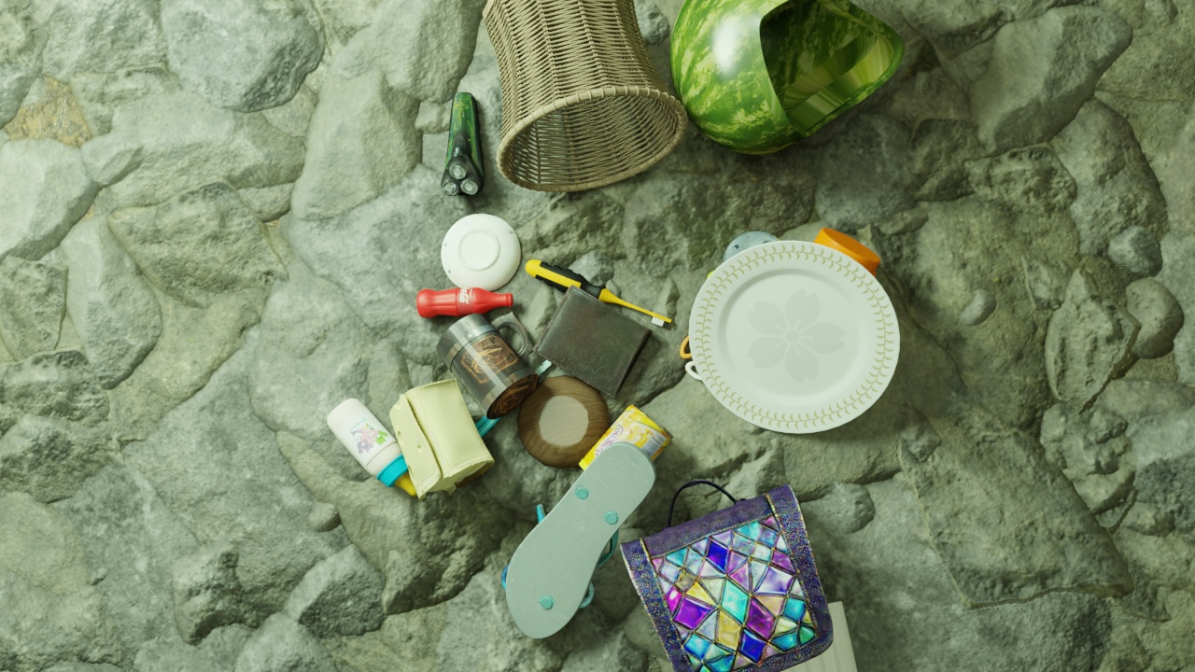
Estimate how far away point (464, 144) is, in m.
1.071
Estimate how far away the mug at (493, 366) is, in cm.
105.3
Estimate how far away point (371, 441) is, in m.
1.033
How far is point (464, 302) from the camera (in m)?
1.066
